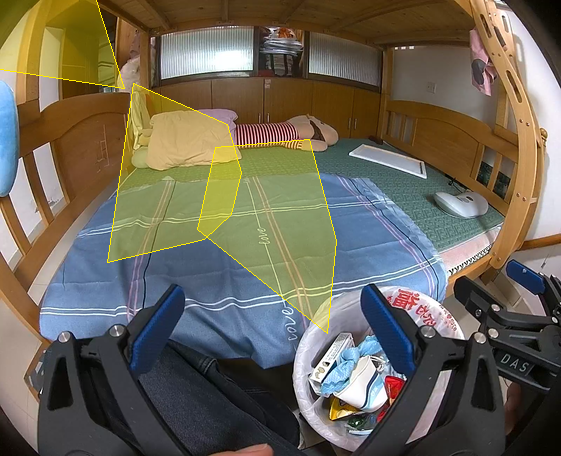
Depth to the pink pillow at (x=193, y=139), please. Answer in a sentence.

The camera sees the pink pillow at (x=193, y=139) at a depth of 1000 mm.

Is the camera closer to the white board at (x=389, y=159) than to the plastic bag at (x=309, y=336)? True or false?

False

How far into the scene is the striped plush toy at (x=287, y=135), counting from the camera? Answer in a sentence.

By my estimate, the striped plush toy at (x=287, y=135) is 1242 mm from the camera.

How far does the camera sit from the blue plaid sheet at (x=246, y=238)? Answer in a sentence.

The blue plaid sheet at (x=246, y=238) appears at a camera distance of 529 mm.

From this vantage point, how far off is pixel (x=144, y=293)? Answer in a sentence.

The camera sees pixel (x=144, y=293) at a depth of 369 mm.

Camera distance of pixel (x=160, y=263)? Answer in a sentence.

The estimated depth of pixel (x=160, y=263) from the camera is 441 mm.

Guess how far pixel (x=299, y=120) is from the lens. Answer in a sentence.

The camera sees pixel (x=299, y=120) at a depth of 1300 mm.

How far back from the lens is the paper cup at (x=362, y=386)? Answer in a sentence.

The paper cup at (x=362, y=386) is at a depth of 238 mm.

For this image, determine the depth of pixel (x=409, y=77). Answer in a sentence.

The distance from the camera to pixel (x=409, y=77) is 1177 mm.

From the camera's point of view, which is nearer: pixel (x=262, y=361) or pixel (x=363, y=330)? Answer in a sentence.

Of pixel (x=363, y=330) and pixel (x=262, y=361), the one nearer the lens is pixel (x=262, y=361).

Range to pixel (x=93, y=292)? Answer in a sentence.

The camera sees pixel (x=93, y=292) at a depth of 344 mm.

